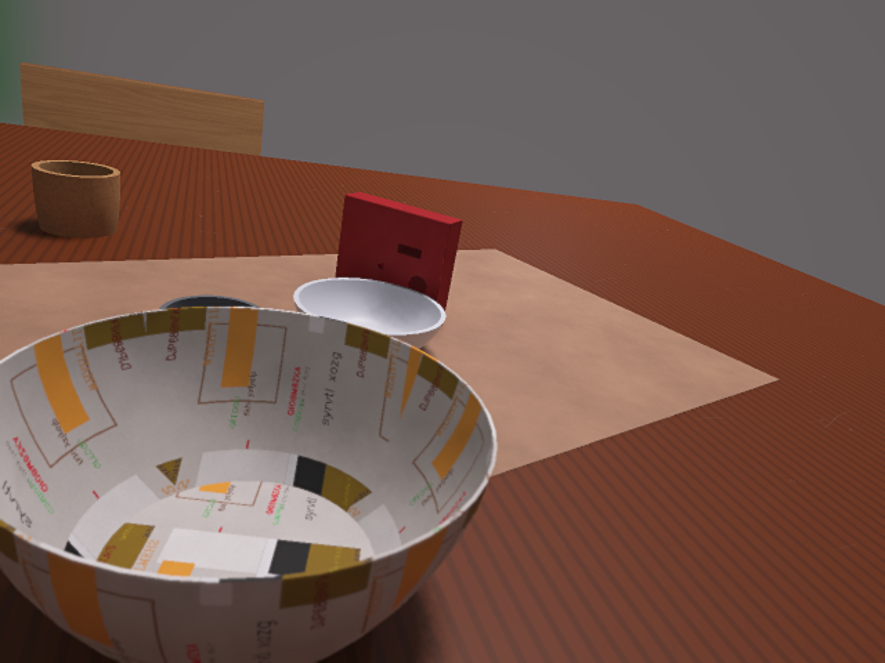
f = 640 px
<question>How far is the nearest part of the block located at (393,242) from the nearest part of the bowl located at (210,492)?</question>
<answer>0.17 m</answer>
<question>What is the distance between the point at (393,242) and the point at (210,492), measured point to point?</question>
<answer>0.24 m</answer>
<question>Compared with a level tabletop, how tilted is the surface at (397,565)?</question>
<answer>84 degrees</answer>
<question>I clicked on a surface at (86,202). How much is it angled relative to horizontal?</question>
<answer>88 degrees</answer>
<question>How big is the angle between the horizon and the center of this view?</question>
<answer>22 degrees</answer>
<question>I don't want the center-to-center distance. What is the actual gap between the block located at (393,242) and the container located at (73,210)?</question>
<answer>0.20 m</answer>
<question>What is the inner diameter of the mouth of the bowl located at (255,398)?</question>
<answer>0.15 m</answer>
